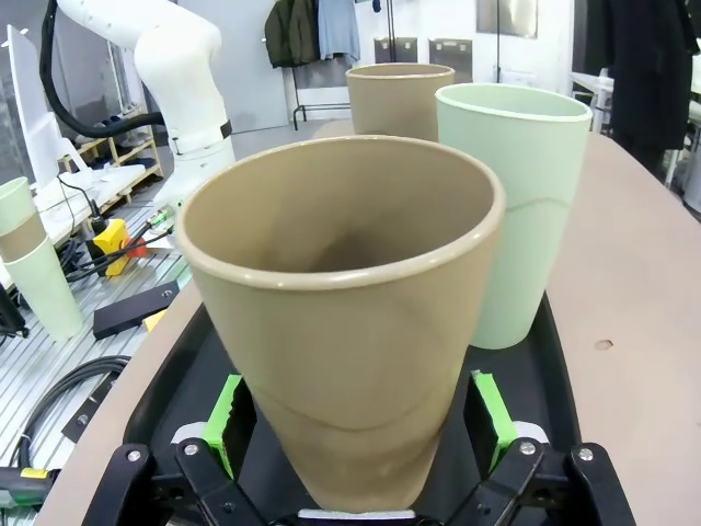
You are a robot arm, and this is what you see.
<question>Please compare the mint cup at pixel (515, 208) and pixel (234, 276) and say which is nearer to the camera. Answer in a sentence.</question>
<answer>In the comparison between the mint cup at pixel (515, 208) and pixel (234, 276), the closer to the camera is pixel (234, 276).</answer>
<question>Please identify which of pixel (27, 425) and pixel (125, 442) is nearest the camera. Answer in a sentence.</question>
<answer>Measured from the camera, the closer of pixel (27, 425) and pixel (125, 442) is pixel (125, 442).</answer>
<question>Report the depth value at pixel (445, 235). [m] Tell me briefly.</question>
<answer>Pixel (445, 235) is at a depth of 0.115m.</answer>
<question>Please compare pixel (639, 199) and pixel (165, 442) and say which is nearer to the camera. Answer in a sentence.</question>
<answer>Of pixel (639, 199) and pixel (165, 442), the lower depth value goes to pixel (165, 442).</answer>
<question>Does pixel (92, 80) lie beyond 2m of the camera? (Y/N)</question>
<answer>Y</answer>
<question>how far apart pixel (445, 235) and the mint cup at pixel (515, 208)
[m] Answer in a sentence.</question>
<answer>The distance of pixel (445, 235) from the mint cup at pixel (515, 208) is about 0.082m.</answer>
